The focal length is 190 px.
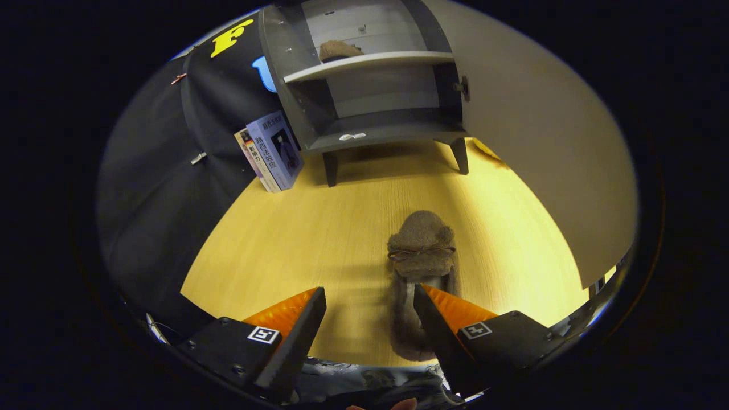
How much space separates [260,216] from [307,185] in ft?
0.540

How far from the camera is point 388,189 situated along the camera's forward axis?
40.9cm

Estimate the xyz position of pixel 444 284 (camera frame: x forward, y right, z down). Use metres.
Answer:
(0.212, 0.097, 0.107)

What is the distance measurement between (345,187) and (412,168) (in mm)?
177

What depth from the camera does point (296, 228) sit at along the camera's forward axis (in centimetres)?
37.7

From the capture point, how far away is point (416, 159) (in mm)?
483

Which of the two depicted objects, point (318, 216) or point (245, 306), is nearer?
point (245, 306)

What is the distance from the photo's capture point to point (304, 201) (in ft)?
1.458

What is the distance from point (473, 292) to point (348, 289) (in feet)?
0.589

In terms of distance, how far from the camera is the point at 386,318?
0.682 feet

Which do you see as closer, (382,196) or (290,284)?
(290,284)

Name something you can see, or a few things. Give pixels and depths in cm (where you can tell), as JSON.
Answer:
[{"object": "fuzzy brown slipper", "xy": [420, 250]}, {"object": "square coded marker", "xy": [263, 334], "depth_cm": 6.2}, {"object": "cabinet door", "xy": [540, 142]}, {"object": "wooden floor", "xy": [295, 239], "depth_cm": 35.3}]

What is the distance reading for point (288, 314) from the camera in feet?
0.315

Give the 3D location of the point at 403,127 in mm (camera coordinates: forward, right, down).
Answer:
(354, 72, -206)

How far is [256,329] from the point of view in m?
0.064

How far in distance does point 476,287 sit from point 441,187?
0.250 m

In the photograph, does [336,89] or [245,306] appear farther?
[336,89]

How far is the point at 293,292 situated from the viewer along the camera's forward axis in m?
0.263
